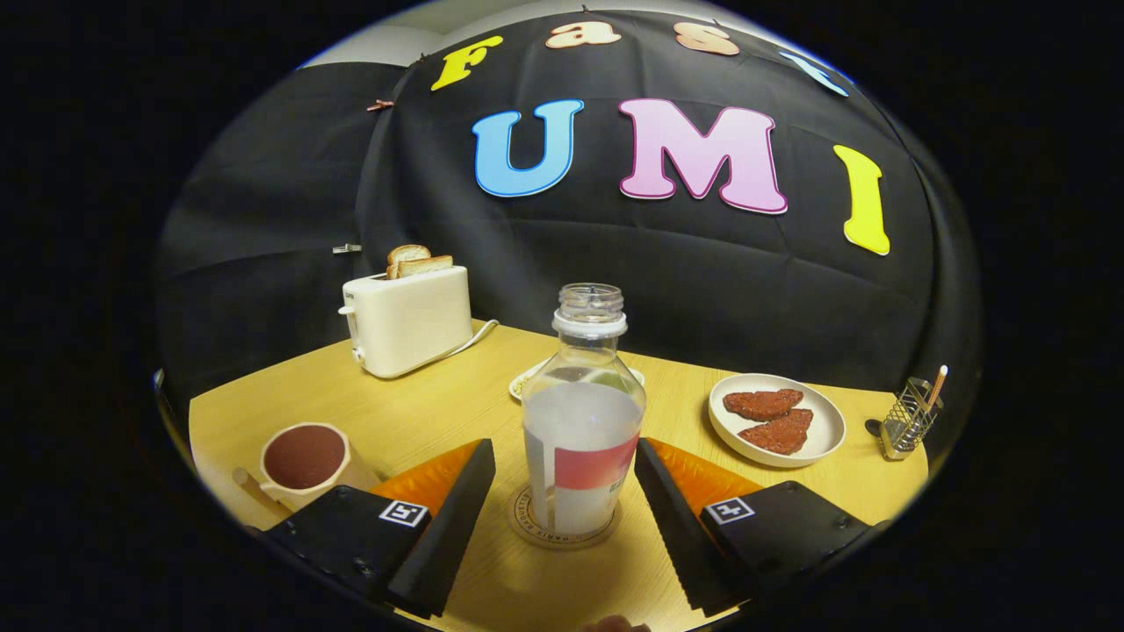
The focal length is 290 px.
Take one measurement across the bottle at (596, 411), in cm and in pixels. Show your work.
Actual span ~ 5.1 cm
Endpoints: (523, 415), (645, 409)
Apparent span = sqrt((645 - 523)**2 + (415 - 409)**2) = 122 px
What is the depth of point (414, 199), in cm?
70.8
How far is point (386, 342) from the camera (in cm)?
35.6
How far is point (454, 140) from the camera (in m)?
0.602
